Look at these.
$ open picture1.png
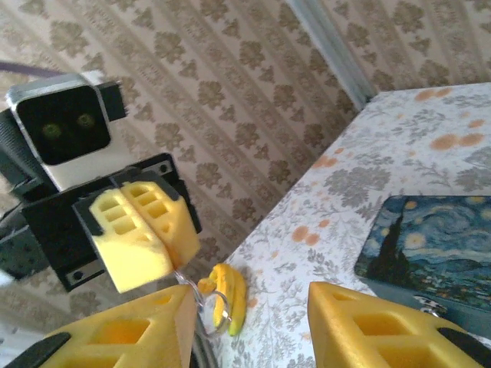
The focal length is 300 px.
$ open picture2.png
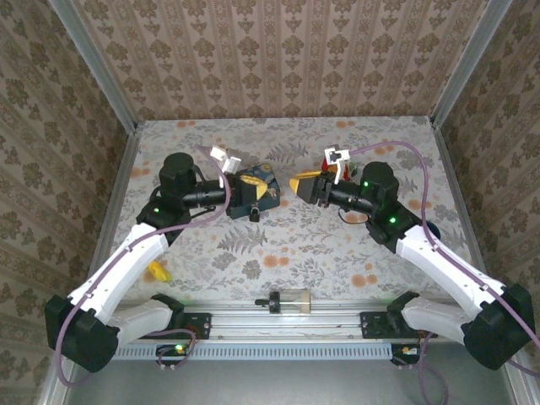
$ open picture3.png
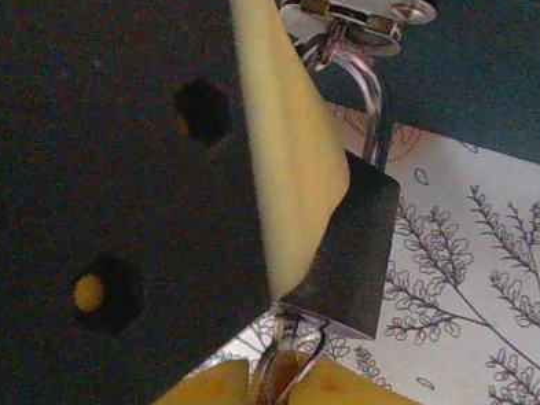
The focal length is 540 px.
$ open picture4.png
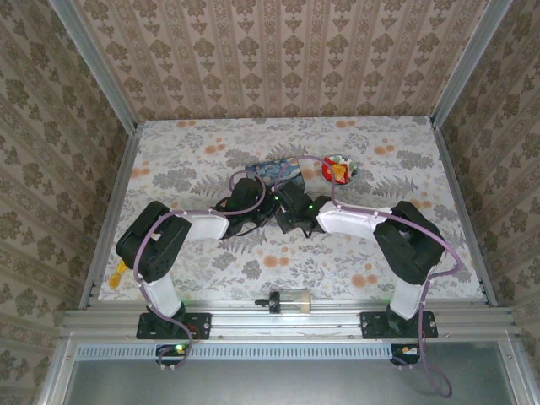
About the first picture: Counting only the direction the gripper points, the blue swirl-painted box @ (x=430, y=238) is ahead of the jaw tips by 0.204 m.
